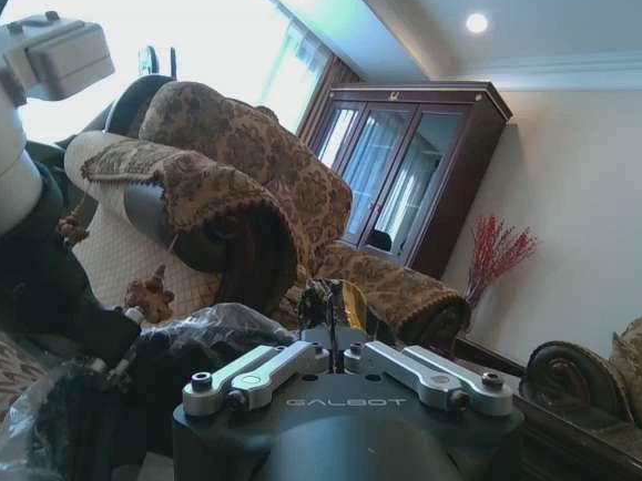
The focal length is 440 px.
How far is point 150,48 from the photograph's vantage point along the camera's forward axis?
232.7 cm

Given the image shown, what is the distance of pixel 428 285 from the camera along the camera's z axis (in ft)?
4.943

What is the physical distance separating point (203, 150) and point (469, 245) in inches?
85.29

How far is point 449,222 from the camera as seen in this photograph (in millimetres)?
2963

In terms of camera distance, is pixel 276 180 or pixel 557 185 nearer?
pixel 276 180

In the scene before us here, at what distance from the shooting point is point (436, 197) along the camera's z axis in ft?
9.314

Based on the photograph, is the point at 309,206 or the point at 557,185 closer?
the point at 309,206

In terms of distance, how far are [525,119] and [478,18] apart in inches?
29.97

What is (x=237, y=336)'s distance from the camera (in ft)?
1.105

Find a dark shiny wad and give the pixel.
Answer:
(332, 297)

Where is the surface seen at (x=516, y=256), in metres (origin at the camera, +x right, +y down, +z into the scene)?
(1.202, 0.100, 2.700)

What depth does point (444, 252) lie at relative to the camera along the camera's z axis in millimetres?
3011

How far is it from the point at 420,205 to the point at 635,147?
4.126 feet

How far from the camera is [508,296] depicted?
107.25 inches

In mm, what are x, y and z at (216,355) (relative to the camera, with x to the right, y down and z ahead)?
(-79, 87, 326)

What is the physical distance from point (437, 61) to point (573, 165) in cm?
142.9

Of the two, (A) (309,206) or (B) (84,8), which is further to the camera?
(B) (84,8)

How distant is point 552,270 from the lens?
2.604 meters
